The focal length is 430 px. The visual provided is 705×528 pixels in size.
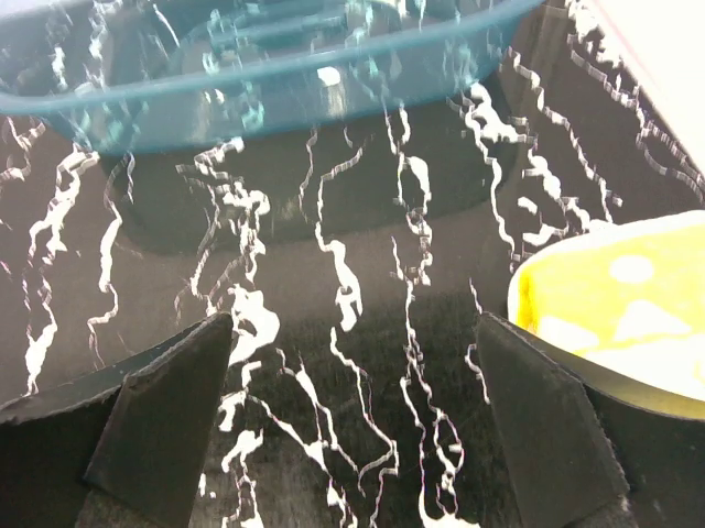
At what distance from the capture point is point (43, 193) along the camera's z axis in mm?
294

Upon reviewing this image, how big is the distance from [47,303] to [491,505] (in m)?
0.263

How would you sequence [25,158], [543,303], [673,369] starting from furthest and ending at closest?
[25,158]
[543,303]
[673,369]

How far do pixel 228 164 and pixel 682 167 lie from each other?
271 millimetres

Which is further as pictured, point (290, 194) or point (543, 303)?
point (290, 194)

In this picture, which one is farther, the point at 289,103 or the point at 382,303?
the point at 289,103

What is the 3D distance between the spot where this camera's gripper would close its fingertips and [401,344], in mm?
72

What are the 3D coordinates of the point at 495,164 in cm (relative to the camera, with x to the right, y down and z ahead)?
(8.2, -6.2, 25.6)

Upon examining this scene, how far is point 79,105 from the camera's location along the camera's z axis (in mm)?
220

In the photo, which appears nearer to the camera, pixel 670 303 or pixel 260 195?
pixel 670 303

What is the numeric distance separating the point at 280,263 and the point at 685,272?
188 millimetres

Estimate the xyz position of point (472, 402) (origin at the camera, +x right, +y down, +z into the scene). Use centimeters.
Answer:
(5.3, 6.2, 19.9)

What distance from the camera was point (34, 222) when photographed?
283 millimetres

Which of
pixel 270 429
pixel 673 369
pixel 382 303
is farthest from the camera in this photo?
pixel 382 303

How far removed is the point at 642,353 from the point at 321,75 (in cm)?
19.4

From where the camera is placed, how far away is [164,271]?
9.94 inches

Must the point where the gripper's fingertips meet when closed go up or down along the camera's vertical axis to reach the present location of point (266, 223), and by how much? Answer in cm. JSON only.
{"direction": "up", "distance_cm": 4.6}

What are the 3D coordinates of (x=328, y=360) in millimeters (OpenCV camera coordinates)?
(-14, 46, 216)

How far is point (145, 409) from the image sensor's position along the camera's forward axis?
0.090 meters

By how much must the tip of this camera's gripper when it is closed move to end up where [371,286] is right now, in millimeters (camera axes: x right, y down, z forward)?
(10, -10, 82)

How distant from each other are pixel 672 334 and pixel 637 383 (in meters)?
0.086

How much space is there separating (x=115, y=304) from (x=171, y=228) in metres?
0.055

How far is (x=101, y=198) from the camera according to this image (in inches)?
11.21

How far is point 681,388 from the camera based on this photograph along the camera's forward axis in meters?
0.142

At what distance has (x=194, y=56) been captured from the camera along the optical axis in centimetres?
33.7

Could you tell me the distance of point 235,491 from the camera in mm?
195

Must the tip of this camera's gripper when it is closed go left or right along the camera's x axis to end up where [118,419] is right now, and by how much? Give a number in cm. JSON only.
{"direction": "left", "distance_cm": 4.3}
